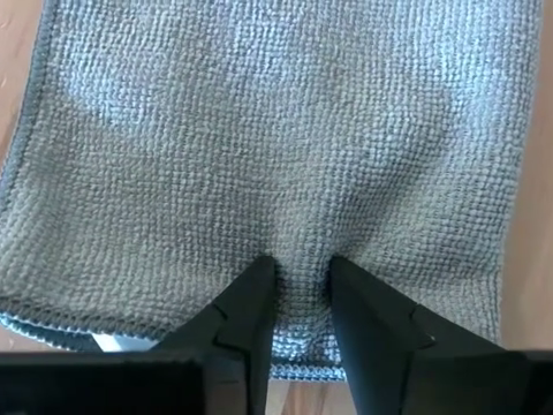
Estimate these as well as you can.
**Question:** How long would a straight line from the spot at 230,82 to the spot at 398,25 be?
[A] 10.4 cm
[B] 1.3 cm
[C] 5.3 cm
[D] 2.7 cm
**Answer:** [C]

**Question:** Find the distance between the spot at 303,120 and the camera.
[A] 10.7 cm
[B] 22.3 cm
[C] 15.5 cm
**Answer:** [A]

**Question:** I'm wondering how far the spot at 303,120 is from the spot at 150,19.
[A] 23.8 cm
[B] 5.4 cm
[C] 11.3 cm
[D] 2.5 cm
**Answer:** [B]

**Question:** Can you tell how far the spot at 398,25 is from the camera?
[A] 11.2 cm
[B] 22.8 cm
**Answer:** [A]

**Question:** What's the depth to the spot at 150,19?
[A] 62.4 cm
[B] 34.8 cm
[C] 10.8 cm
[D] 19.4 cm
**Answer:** [C]

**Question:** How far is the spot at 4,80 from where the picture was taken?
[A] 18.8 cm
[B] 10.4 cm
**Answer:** [B]

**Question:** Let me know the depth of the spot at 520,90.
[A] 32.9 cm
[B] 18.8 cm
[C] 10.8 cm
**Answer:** [C]

